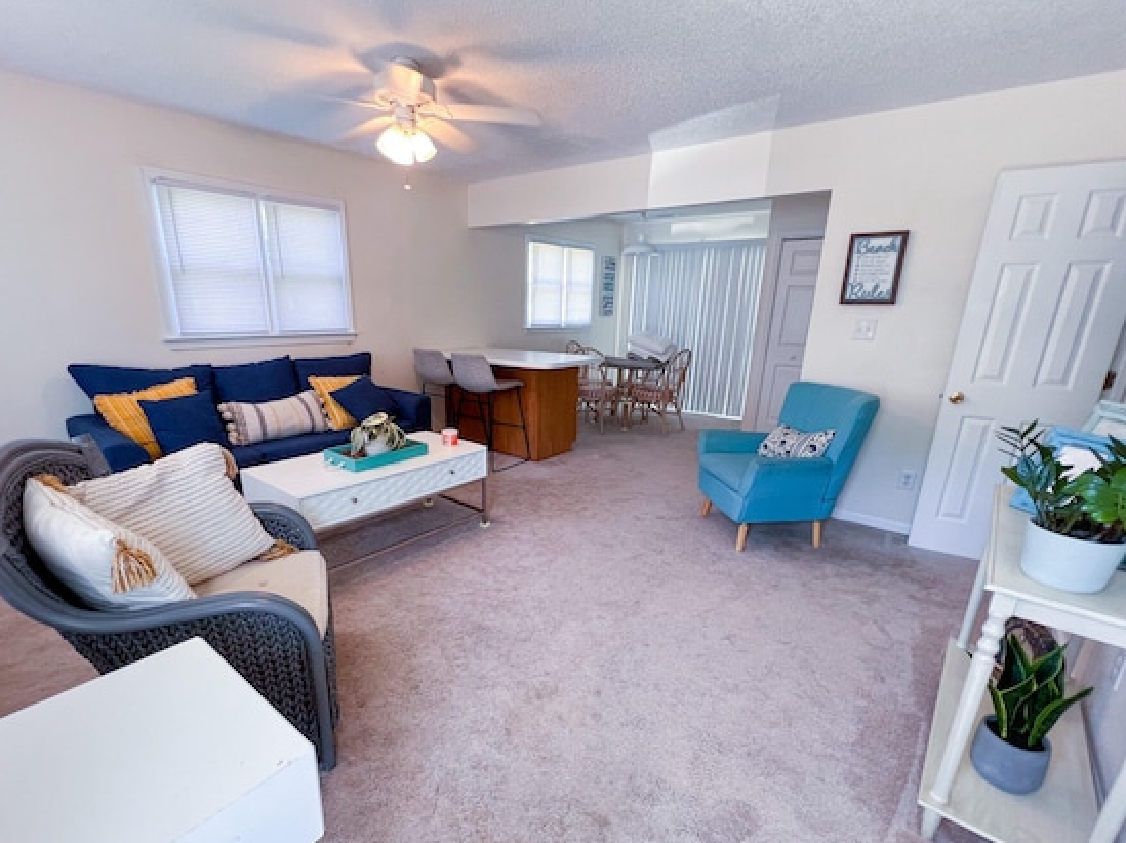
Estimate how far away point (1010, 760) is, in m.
1.30
